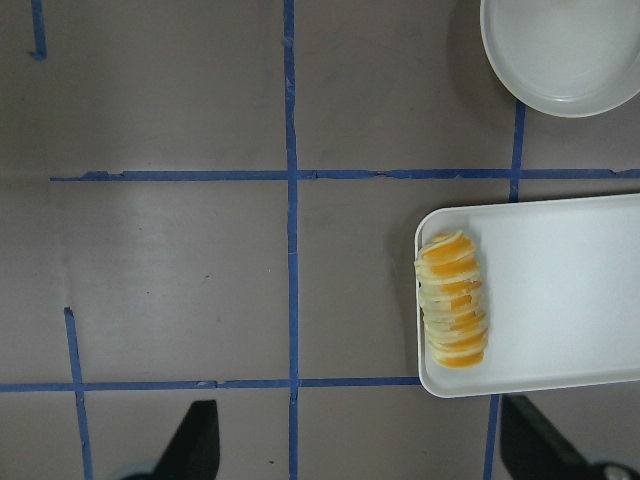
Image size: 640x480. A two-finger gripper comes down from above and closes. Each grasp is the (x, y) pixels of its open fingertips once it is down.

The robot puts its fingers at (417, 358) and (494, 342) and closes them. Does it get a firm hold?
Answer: No

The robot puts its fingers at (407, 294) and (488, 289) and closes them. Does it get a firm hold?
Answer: Yes

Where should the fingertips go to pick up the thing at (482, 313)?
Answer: [[409, 305], [487, 289]]

